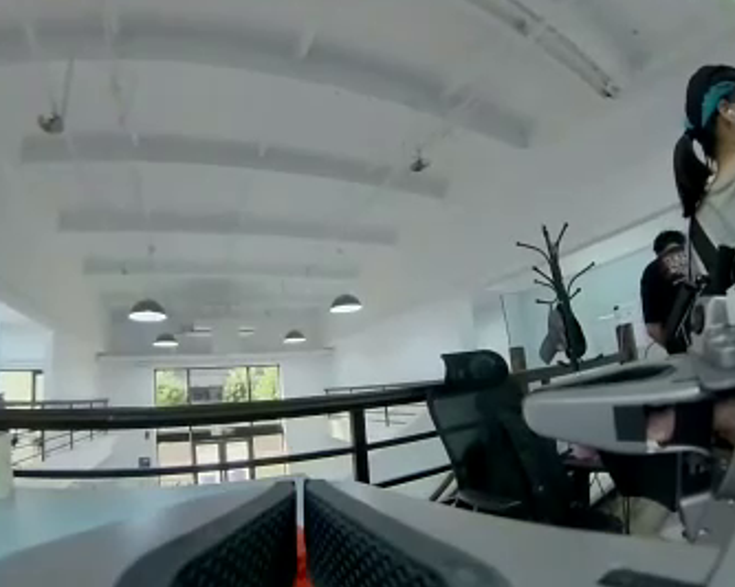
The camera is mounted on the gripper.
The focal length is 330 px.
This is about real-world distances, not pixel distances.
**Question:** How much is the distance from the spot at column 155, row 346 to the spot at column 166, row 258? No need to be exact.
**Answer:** Approx. 192 cm

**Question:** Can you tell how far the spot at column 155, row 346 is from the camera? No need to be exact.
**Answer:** Approx. 544 cm

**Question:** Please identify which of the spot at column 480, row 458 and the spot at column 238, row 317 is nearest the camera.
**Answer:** The spot at column 480, row 458

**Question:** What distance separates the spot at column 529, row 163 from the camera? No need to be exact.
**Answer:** Approx. 415 cm

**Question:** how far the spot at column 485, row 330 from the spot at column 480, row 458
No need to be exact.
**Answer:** Approx. 435 cm

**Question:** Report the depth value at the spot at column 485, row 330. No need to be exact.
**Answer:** Approx. 536 cm

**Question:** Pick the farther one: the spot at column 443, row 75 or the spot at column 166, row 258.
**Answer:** The spot at column 166, row 258

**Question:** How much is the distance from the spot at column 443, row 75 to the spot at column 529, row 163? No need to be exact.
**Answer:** Approx. 184 cm

